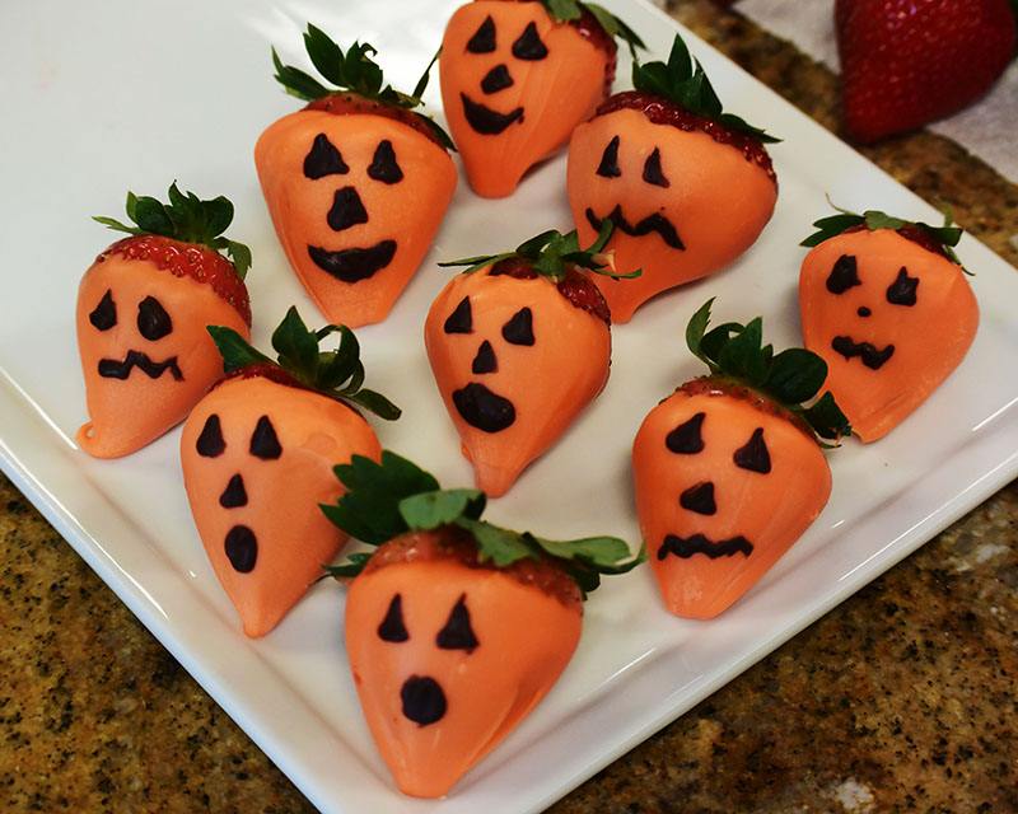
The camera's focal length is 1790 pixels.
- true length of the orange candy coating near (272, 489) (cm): 4.2
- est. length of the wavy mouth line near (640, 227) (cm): 1.8
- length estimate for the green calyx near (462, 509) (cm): 5.0
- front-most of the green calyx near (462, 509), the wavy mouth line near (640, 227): green calyx
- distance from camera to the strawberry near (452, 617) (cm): 27.1
